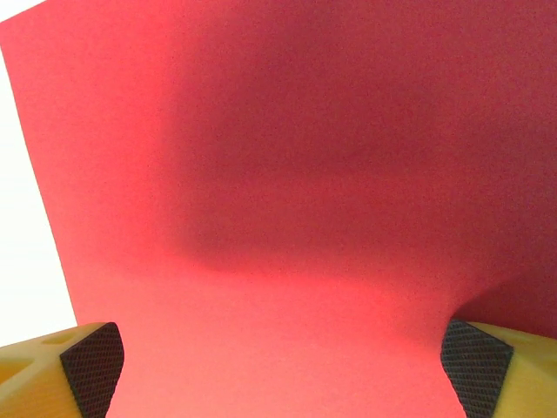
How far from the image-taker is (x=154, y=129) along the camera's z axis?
0.105 metres

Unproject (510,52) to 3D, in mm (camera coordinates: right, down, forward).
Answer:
(52, -36, 76)

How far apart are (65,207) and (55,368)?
7.4 cm

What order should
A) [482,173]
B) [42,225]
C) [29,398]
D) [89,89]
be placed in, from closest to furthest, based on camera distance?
[29,398], [482,173], [89,89], [42,225]

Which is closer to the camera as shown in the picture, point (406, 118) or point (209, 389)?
point (406, 118)

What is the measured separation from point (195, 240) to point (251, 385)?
0.171 feet

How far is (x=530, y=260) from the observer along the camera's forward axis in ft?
0.269

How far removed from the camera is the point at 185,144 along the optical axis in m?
0.103

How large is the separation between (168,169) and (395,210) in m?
0.069

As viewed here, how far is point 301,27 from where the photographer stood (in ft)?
0.291

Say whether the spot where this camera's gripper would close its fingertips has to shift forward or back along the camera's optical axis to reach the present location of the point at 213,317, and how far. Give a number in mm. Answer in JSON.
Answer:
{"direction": "forward", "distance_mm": 20}

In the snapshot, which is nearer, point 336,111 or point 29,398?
point 29,398

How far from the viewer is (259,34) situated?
9.2 centimetres

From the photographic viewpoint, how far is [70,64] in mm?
111

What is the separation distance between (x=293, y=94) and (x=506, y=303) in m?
0.077

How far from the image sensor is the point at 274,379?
0.110 meters

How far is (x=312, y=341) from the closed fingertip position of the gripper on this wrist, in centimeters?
1.4

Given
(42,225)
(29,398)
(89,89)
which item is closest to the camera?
(29,398)

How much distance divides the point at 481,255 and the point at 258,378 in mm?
78

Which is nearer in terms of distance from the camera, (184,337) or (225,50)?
(225,50)

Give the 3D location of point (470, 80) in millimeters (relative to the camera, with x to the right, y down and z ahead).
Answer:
(45, -31, 79)

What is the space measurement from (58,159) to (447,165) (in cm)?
12.6

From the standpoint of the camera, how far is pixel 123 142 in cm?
11.0

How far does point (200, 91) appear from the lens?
98 millimetres

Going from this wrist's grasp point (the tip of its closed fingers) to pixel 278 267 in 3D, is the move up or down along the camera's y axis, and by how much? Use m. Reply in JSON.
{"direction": "up", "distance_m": 0.018}

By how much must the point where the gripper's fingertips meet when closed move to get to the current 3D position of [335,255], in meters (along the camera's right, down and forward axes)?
(0.014, -0.023, 0.002)

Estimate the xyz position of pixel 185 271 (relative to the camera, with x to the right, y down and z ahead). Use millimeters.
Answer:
(-31, 19, 112)
